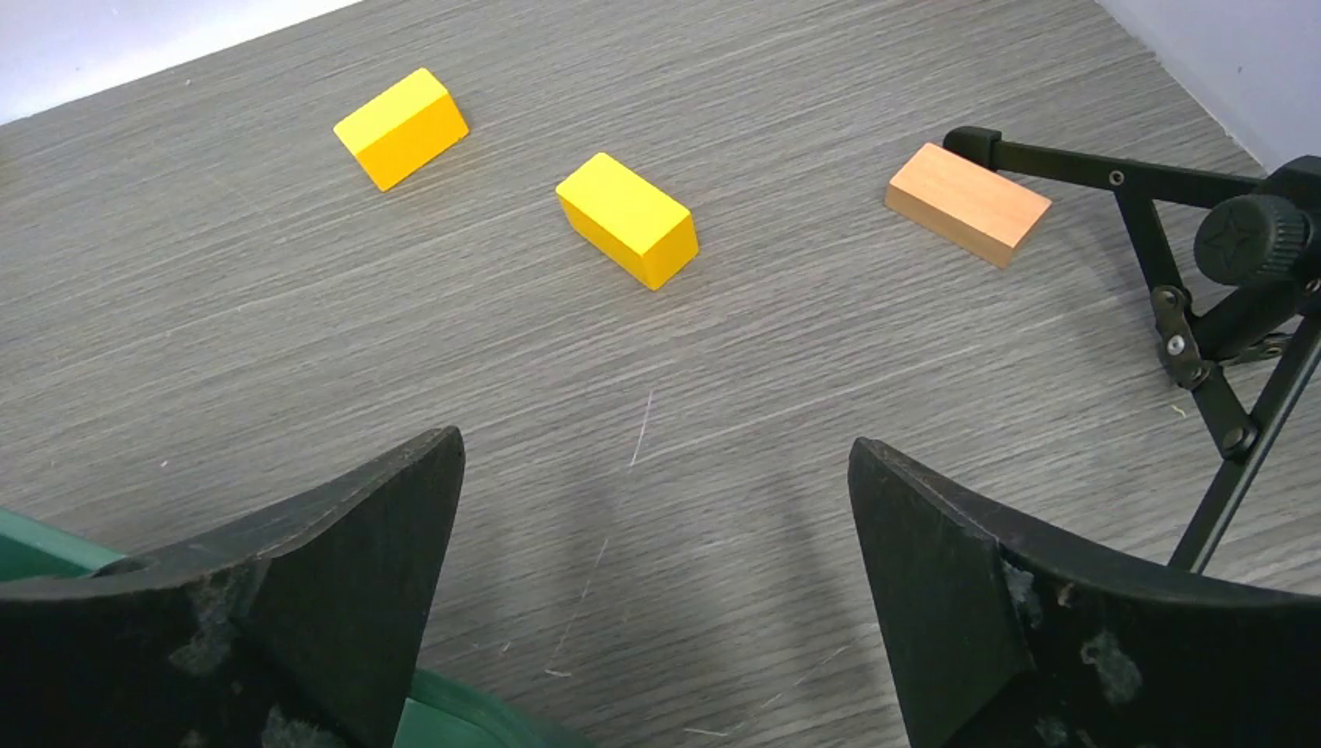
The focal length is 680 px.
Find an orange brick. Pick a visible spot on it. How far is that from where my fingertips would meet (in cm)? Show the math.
Where the fingertips would meet: pixel (650, 452), depth: about 14.9 cm
Orange brick: pixel (966, 204), depth: about 23.9 cm
Forward = object depth - fingertip depth = 23.9 - 14.9 = 9.0 cm
Right of the fingertips: about 11.1 cm
Down from the fingertips: about -7.8 cm
Total distance = sqrt(forward^2 + right^2 + down^2) = sqrt(9.0^2 + 11.1^2 + (-7.8)^2) = 16.3 cm
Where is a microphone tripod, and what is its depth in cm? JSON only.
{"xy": [1217, 312], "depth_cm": 19.0}
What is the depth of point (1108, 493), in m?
0.199
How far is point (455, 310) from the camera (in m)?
0.273
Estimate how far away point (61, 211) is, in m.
0.349
